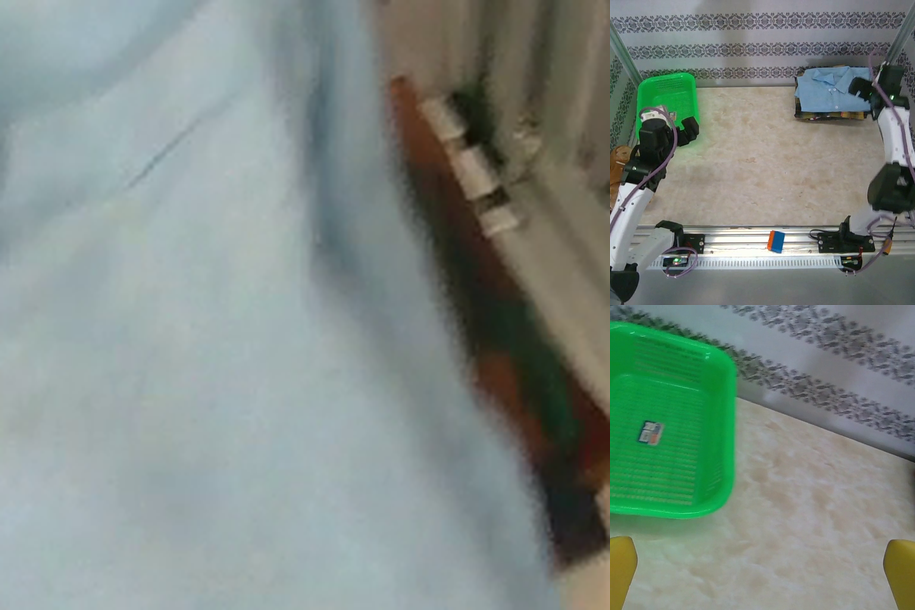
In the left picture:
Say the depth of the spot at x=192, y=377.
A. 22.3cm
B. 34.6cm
A. 22.3cm
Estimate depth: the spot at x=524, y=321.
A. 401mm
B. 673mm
A. 401mm
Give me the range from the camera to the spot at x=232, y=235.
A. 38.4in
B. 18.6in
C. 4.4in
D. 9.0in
D. 9.0in
